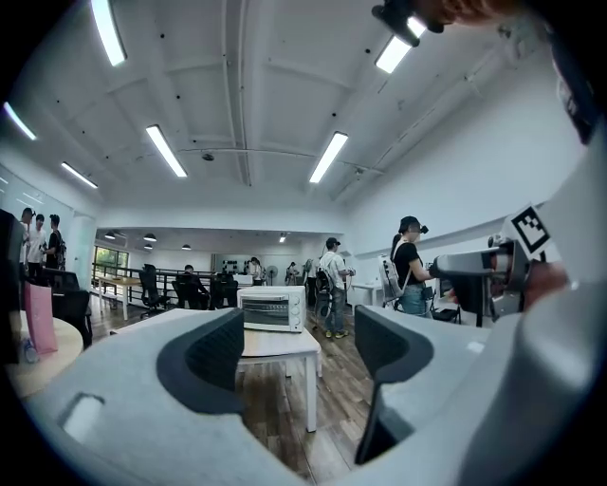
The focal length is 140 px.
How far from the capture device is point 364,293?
3.34m

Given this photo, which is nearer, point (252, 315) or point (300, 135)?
point (252, 315)

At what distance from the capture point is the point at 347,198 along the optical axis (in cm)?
407.8

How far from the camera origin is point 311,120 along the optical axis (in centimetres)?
194.5

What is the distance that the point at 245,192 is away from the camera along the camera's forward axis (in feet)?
11.58

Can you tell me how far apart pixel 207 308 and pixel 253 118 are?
3.64m

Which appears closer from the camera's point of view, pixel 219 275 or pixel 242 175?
pixel 219 275

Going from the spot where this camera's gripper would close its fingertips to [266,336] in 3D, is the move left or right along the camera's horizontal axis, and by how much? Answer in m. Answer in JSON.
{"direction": "left", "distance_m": 0.216}

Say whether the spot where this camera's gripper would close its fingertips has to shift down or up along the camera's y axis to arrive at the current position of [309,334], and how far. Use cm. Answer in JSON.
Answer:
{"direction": "down", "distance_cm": 51.5}

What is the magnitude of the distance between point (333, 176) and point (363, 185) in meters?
0.82

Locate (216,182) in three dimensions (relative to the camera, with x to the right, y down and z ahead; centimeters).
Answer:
(-228.8, -152.4, 335.0)

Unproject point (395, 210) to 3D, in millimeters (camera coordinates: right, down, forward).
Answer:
(1844, -585, 2528)

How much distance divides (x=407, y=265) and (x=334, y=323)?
5.037 ft

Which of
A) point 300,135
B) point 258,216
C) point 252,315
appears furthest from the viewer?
point 258,216

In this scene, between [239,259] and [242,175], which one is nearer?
[242,175]

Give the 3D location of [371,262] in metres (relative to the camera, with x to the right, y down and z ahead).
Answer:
(1.695, 0.562, 3.291)

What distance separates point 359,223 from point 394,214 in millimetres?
1086

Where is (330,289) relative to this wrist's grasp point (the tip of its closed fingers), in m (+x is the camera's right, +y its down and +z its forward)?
(0.420, 0.698, 1.972)

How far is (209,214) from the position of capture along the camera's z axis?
317.8 cm

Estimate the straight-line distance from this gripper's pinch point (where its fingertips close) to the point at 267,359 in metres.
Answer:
0.70

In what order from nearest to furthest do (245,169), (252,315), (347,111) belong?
1. (252,315)
2. (347,111)
3. (245,169)

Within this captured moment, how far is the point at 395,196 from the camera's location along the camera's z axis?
2.49 meters

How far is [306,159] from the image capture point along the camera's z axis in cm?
290.8

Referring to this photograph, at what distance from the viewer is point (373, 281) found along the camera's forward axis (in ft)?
10.16

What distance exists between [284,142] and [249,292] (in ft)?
8.88

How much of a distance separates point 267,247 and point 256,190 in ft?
6.73

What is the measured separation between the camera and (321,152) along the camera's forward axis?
2.67m
